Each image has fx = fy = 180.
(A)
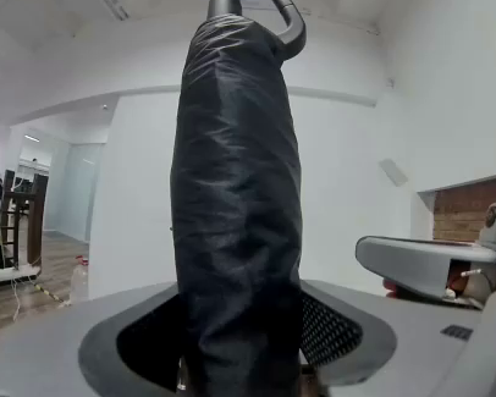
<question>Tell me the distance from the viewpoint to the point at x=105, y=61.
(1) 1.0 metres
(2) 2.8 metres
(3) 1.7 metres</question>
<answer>3</answer>
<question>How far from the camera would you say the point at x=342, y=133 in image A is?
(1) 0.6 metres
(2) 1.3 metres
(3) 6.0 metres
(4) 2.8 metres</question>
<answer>2</answer>
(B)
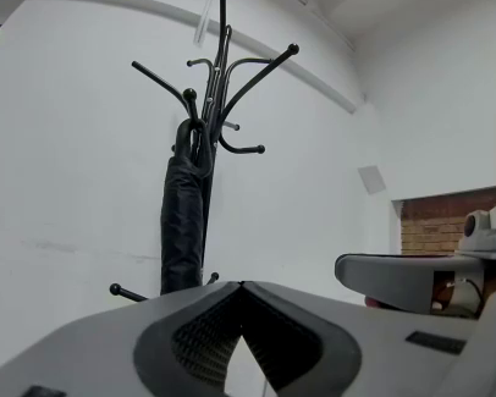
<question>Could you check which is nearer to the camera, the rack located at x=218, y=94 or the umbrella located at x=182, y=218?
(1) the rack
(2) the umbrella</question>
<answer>2</answer>
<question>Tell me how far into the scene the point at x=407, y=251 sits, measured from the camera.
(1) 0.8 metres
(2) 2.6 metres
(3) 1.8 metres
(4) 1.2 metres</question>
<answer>4</answer>
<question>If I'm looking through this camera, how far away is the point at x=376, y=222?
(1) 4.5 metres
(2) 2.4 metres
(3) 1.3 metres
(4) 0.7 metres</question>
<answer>3</answer>
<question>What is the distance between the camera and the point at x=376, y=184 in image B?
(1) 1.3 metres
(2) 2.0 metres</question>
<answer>1</answer>
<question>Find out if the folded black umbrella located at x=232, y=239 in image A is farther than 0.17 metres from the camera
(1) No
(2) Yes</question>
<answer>1</answer>
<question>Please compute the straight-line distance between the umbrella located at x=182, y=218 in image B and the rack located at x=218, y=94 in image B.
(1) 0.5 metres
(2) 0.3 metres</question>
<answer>2</answer>
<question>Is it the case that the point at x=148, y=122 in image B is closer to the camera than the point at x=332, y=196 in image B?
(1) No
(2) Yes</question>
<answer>2</answer>
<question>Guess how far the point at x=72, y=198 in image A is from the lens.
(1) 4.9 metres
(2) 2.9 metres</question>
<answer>2</answer>
